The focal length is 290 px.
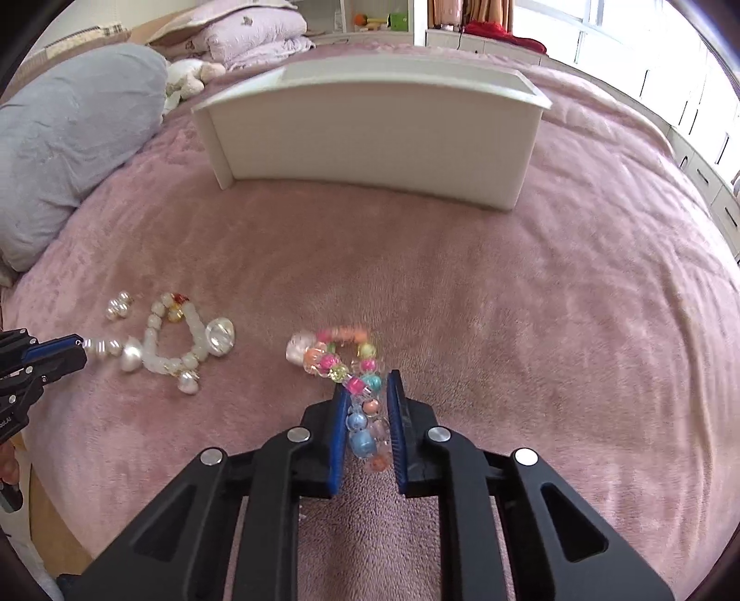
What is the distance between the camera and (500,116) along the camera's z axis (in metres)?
0.136

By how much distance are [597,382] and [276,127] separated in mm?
290

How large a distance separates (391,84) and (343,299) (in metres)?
0.141

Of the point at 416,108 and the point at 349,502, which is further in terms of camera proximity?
the point at 416,108

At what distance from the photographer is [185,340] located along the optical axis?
0.154 metres

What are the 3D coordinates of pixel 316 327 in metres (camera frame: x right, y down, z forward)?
(-0.029, 0.010, 0.153)

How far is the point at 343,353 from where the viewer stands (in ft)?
0.457

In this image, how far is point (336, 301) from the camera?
16.1 cm

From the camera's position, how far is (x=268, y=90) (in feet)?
0.512

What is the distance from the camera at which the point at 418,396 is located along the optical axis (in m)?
0.129

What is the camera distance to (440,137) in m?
0.165

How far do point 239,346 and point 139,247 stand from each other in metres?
0.186

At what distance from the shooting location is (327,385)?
0.440ft

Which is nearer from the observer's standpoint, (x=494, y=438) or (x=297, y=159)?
(x=494, y=438)

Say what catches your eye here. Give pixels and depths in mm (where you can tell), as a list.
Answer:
- white box (370,125): 172 mm
- multicoloured bead bracelet (354,358)
- grey pillow (69,138)

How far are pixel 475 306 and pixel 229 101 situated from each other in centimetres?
24.6

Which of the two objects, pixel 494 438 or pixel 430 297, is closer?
pixel 494 438

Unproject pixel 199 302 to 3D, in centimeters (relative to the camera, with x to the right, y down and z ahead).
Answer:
(-11.6, -0.4, 16.8)
